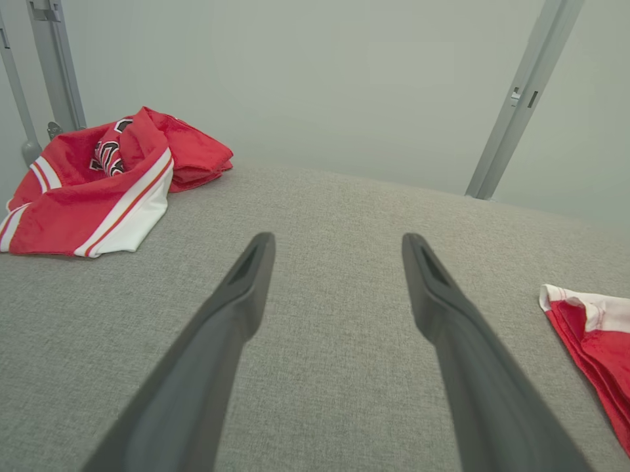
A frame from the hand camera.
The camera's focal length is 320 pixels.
What distance is the spot at pixel column 125, row 162 from the camera at? (Unit: cm) Format: JSON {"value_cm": 34.6}
the depth at the spot at pixel column 113, row 179? (Unit: cm) Format: JSON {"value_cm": 30.5}
whats closer to the camera the spot at pixel column 469, row 202 or the spot at pixel column 382, row 97
Format: JSON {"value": "spot at pixel column 469, row 202"}
In three-dimensional space, how far apart are the spot at pixel column 469, row 202 and the spot at pixel column 382, row 97? (Unit: cm) Format: JSON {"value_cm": 34.6}
Which is farther away in this picture, the spot at pixel column 585, row 421 or the spot at pixel column 426, row 256? Format: JSON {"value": "spot at pixel column 585, row 421"}
How far is the spot at pixel column 617, row 213 from me, looking through this camera? (Unit: cm) Format: JSON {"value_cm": 76.6}
